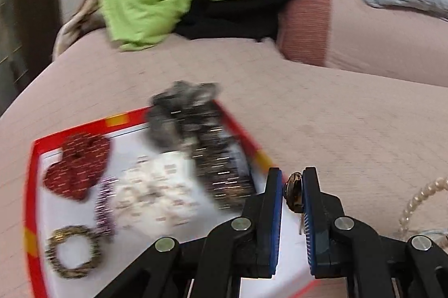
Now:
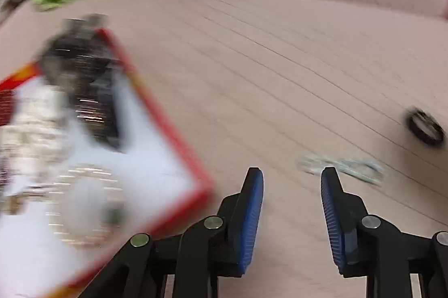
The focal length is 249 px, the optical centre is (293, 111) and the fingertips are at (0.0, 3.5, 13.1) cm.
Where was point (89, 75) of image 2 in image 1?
[208, 143]
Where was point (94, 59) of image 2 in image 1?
[210, 128]
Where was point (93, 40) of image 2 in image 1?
[204, 107]
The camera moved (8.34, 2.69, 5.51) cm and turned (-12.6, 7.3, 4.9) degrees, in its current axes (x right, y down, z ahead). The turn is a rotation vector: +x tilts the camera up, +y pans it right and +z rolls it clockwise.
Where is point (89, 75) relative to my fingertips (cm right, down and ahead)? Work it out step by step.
Match in image 1: (208, 143)
Lens distortion: too large to triangulate
Estimated depth ≈ 16.1 cm
Right of the camera ≈ -17.7 cm
Down from the camera ≈ -3.1 cm
Offset = (right, down, depth) − fingertips = (-17.7, -3.1, 16.1) − (0.0, 3.5, 13.1) = (-17.7, -6.6, 3.0) cm
Between the fingers? no
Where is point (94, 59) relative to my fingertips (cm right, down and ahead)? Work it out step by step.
Match in image 1: (210, 128)
Lens distortion: too large to triangulate
Estimated depth ≈ 17.7 cm
Right of the camera ≈ -18.8 cm
Down from the camera ≈ -4.9 cm
Offset = (right, down, depth) − fingertips = (-18.8, -4.9, 17.7) − (0.0, 3.5, 13.1) = (-18.8, -8.4, 4.6) cm
Between the fingers? no
